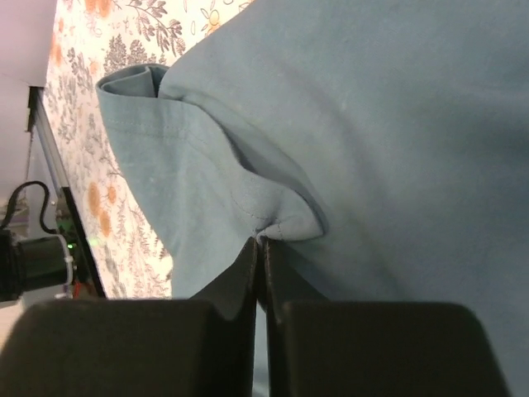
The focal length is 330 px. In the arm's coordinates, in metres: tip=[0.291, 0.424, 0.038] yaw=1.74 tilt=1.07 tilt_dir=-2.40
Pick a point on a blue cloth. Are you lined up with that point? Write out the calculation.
Blue cloth: at (353, 131)
Going straight down, the gripper lands at: (280, 240)
Offset right in the picture ≈ 0.042 m
Offset up in the picture ≈ 0.047 m
Picture right, in the arm's axes = (cos(yaw), sin(yaw)) = (cos(1.74), sin(1.74)) = (-0.168, 0.986)
Picture up, in the arm's axes = (-sin(yaw), cos(yaw)) = (-0.986, -0.168)
Move = offset right × picture right + offset up × picture up = 0.042 × (-0.168, 0.986) + 0.047 × (-0.986, -0.168) = (-0.053, 0.034) m
New position = tip + move = (0.291, 0.424) + (-0.053, 0.034) = (0.238, 0.458) m
Distance to move = √((-0.053)² + 0.034²) = 0.063 m
Lined up (within 0.02 m)? 0.063 ≥ 0.02, so no
